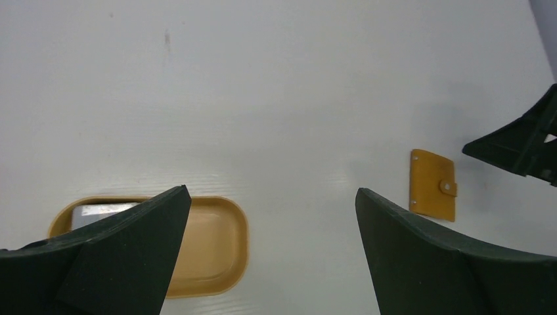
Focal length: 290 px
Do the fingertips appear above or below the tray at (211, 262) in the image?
Above
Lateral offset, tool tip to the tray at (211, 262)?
Left by 3.1 inches
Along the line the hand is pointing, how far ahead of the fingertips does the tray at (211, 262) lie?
1.3 inches
